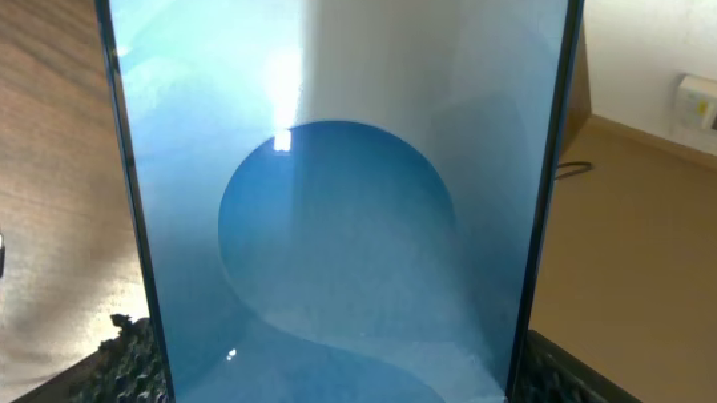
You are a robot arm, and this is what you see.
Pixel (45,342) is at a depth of 0.286 m.
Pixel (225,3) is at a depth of 0.065 m.
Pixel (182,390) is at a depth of 0.088 m.
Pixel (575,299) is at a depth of 0.794 m.
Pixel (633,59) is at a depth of 0.660 m.
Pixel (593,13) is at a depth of 0.615 m.
